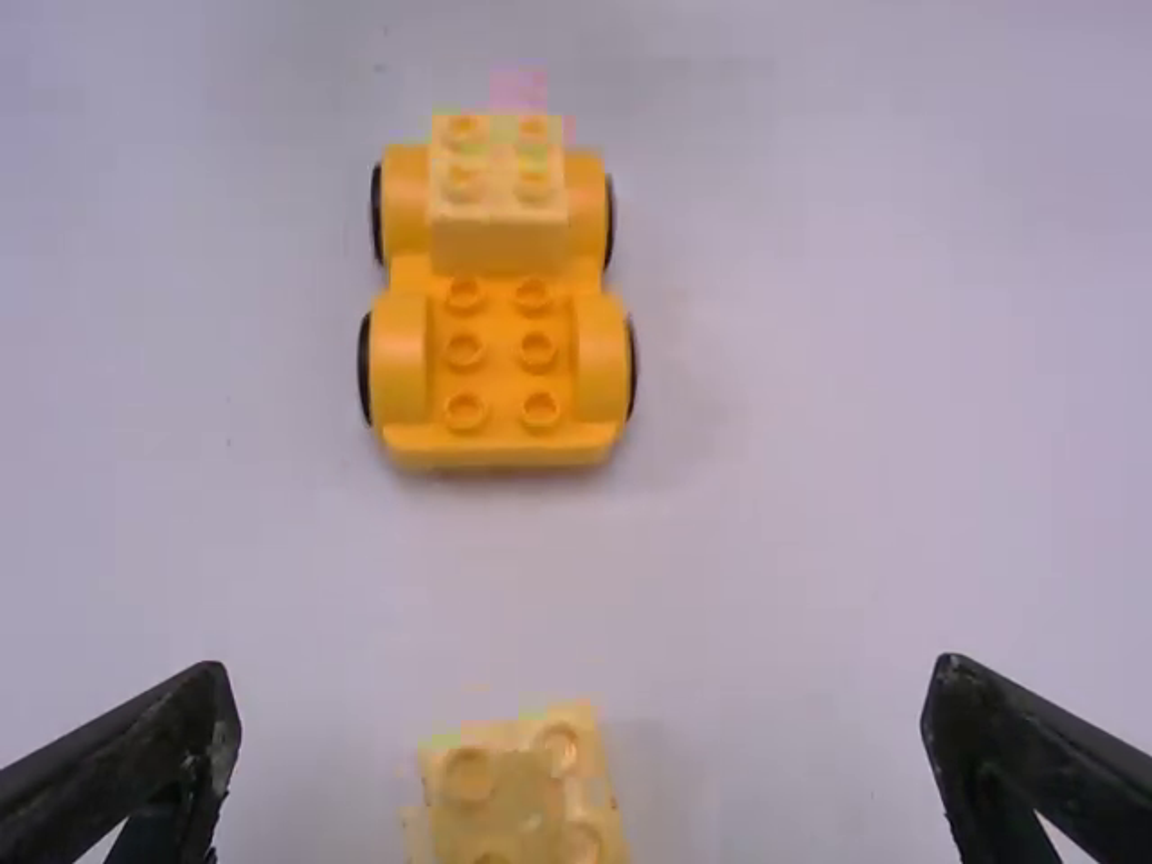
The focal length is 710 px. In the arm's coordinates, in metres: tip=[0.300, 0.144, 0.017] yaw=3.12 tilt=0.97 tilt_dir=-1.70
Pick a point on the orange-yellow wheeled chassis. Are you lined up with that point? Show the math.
Orange-yellow wheeled chassis: pixel (501, 369)
Spot straight below the gripper: (554, 734)
Gap right in the image: about -0.014 m
Gap up in the image: about 0.076 m
Image right, in the arm's axes = (cos(yaw), sin(yaw)) = (cos(3.12), sin(3.12)) = (-1.000, 0.022)
Image up, in the arm's axes = (-sin(yaw), cos(yaw)) = (-0.022, -1.000)
Move = gap right * image right + gap up * image up = -0.014 * (-1.000, 0.022) + 0.076 * (-0.022, -1.000) = (0.012, -0.076) m
Target = tip + move = (0.300, 0.144) + (0.012, -0.076) = (0.312, 0.068) m
Length of the move = sqrt(0.012^2 + (-0.076)^2) = 0.077 m
Lined up (within 0.02 m)? 0.077 >= 0.02, so no
